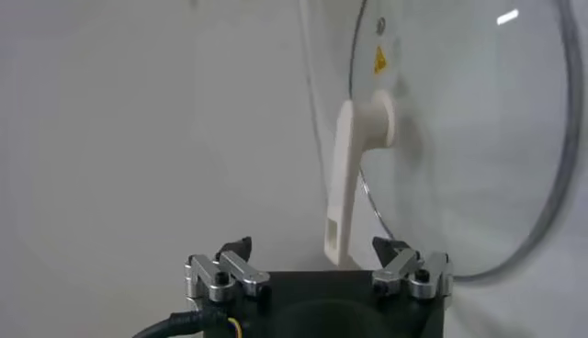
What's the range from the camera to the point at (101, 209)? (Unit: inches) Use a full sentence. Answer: The distance from the camera to the point at (101, 209) is 22.9 inches.
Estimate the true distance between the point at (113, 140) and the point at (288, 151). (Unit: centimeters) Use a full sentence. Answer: Between the point at (113, 140) and the point at (288, 151), the distance is 34.1 centimeters.
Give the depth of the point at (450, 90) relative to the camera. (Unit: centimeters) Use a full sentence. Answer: From the lens, the point at (450, 90) is about 23.6 centimeters away.
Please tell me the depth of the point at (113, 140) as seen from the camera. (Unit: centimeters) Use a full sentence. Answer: From the lens, the point at (113, 140) is about 57.6 centimeters away.
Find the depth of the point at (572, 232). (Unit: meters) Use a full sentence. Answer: Looking through the camera, the point at (572, 232) is about 0.162 meters away.
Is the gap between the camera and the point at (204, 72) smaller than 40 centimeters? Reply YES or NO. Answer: NO
